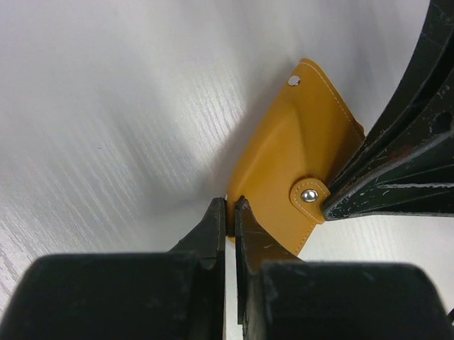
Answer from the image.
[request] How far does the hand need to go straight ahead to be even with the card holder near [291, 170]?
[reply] Something like 0.8 inches.
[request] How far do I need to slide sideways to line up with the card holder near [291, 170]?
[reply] Around 1.3 inches right.
